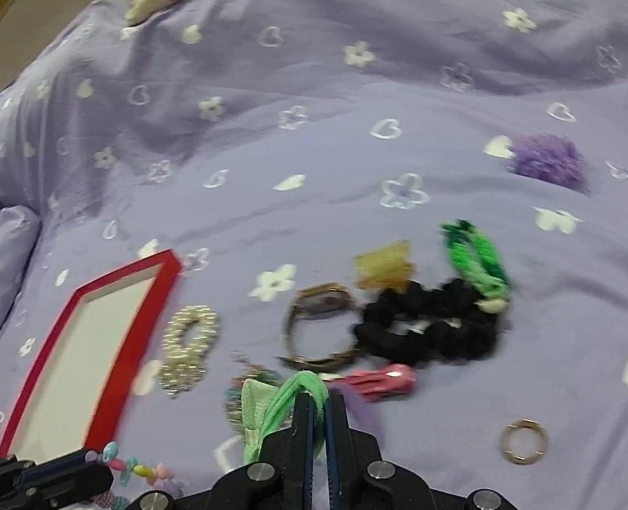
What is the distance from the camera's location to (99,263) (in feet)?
1.658

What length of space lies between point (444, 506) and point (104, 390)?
10.93 inches

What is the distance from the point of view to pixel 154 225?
0.499 meters

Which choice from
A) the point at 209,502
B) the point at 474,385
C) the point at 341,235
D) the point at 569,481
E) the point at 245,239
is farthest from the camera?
the point at 245,239

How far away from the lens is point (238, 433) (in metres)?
0.193

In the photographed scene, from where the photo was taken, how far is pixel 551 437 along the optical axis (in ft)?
0.397

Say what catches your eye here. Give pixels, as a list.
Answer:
- beaded bracelet [139, 472]
- light green hair tie [275, 406]
- small gold ring [523, 440]

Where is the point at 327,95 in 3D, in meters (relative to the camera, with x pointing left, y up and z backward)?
(-0.020, 0.239, -0.475)

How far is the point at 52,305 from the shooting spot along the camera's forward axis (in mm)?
480

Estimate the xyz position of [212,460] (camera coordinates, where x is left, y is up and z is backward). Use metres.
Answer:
(0.065, -0.126, -0.181)

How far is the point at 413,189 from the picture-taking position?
31.2 cm

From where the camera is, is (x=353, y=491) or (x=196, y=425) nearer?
(x=353, y=491)

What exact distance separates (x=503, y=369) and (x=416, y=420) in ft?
0.187

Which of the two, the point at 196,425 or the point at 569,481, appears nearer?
the point at 569,481

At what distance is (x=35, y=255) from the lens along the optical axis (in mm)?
653

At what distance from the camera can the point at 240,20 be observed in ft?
1.530

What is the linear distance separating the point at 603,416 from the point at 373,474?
141 millimetres

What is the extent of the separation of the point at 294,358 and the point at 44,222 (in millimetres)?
830
